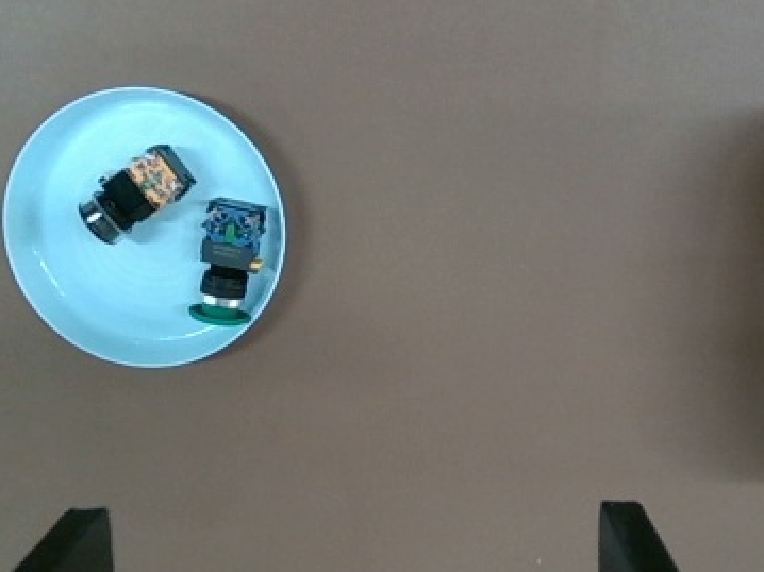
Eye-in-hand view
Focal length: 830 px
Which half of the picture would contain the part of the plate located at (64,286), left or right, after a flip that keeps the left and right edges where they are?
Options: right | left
left
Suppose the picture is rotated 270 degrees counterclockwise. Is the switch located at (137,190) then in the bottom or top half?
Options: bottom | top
top
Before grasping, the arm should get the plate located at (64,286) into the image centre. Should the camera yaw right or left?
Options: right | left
left
